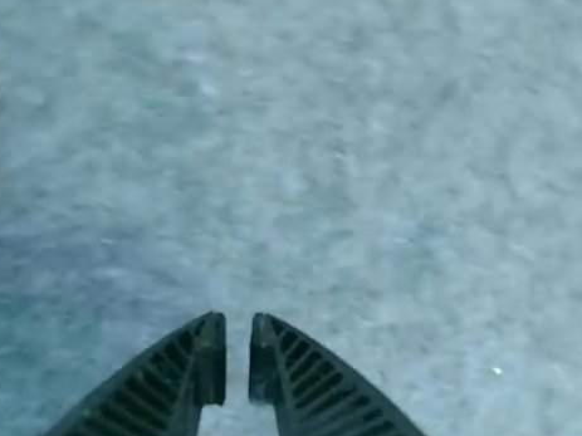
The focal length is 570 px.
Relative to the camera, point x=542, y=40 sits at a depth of 6.6 inches.
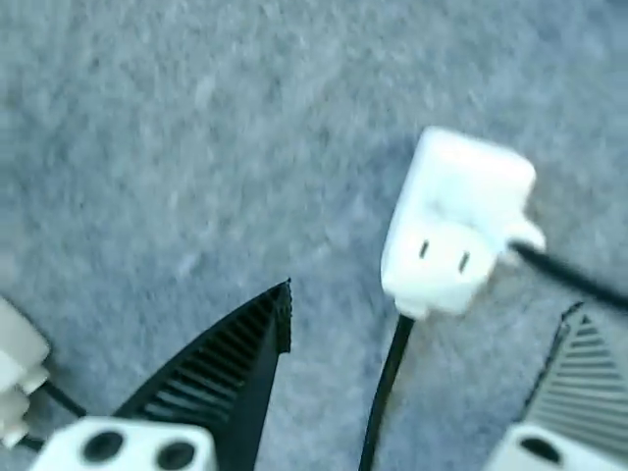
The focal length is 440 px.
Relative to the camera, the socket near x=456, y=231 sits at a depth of 4.9 inches.
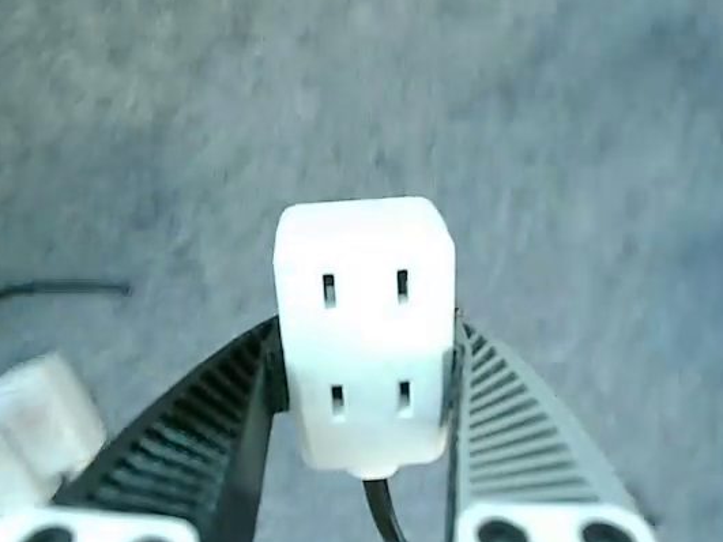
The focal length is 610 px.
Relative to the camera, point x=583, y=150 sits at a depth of 8.8 inches.
